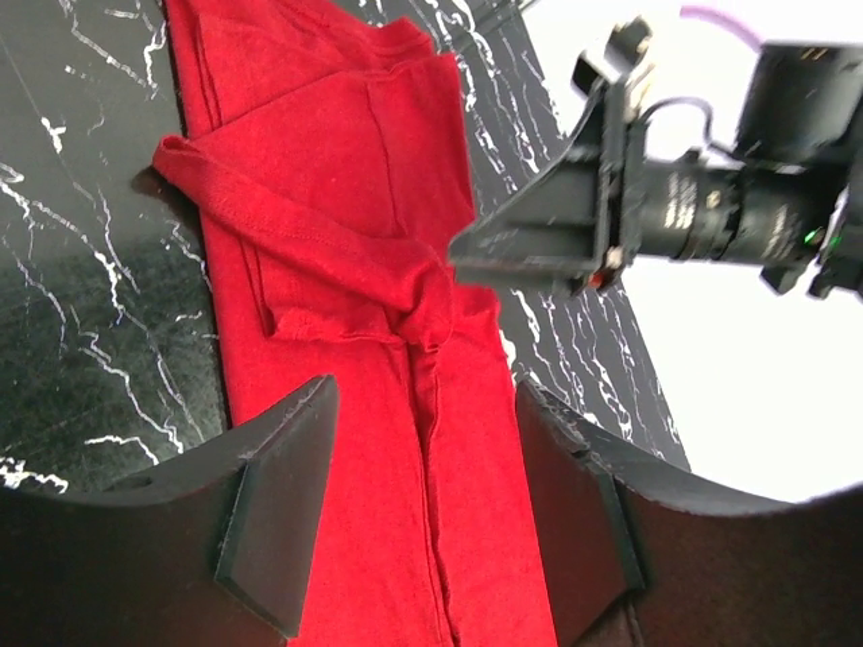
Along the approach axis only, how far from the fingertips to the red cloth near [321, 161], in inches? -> Around 8.5 in.
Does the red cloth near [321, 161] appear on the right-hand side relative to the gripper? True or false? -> False.
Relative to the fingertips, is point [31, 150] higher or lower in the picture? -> Higher.
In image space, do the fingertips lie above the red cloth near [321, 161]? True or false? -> False.
